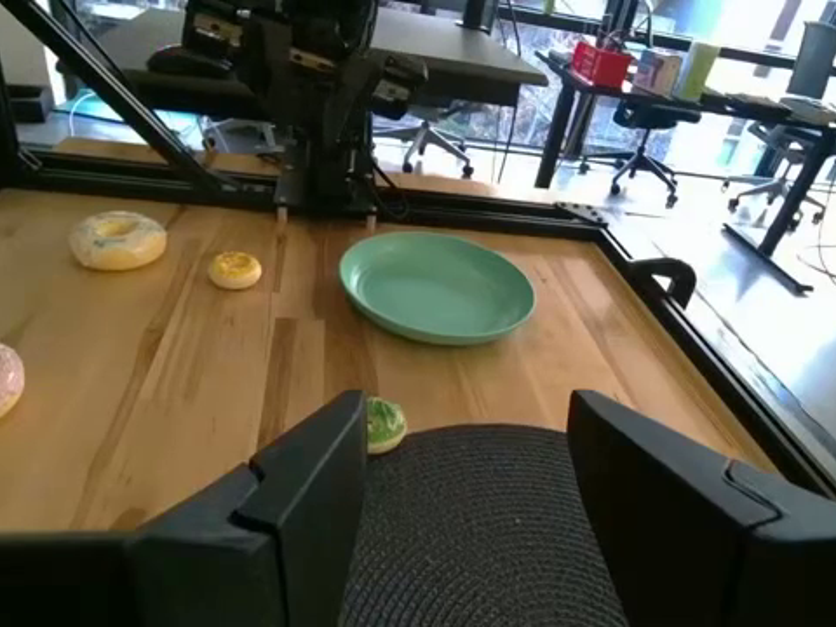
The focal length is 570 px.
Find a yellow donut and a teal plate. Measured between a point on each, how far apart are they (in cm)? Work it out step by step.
Yellow donut: pixel (234, 267), depth ≈ 54.9 cm
Teal plate: pixel (432, 286), depth ≈ 60.5 cm
Offset across the image ≈ 19.2 cm
Depth offset = 60.5 - 54.9 = 5.6 cm
Distance = sqrt(offset across the image^2 + depth offset^2) = sqrt(19.2^2 + 5.6^2) = 20.0 cm
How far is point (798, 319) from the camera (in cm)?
260.7
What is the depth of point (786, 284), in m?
2.917
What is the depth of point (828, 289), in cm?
295.4
